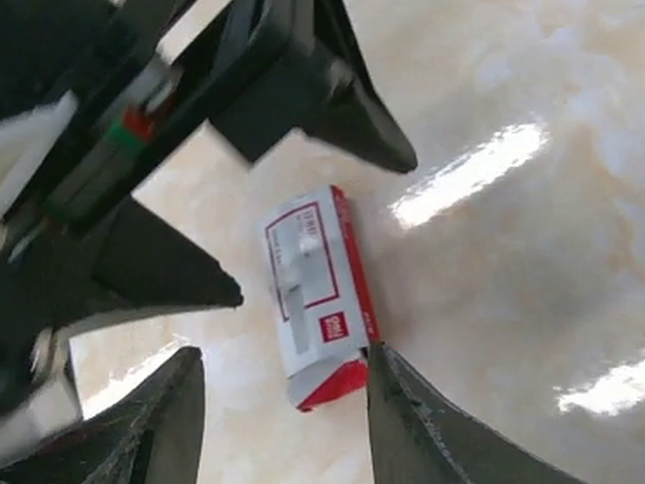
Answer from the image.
Input: what's the forward distance to the box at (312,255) from the fingertips along the gripper's pointing direction
Roughly is fine.
Output: 9 cm.
